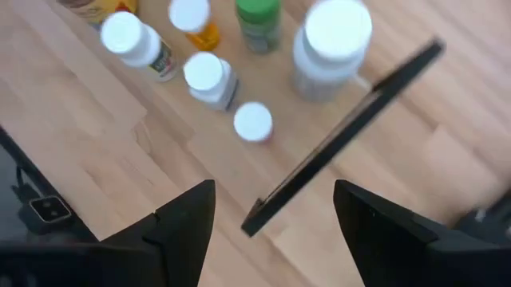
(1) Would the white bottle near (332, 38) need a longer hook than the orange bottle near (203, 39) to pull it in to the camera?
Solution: No
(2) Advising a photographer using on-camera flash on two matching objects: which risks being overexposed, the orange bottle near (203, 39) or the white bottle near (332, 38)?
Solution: The white bottle
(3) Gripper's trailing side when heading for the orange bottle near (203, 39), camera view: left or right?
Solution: Right
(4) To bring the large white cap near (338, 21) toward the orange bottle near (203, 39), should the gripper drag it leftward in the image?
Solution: Yes
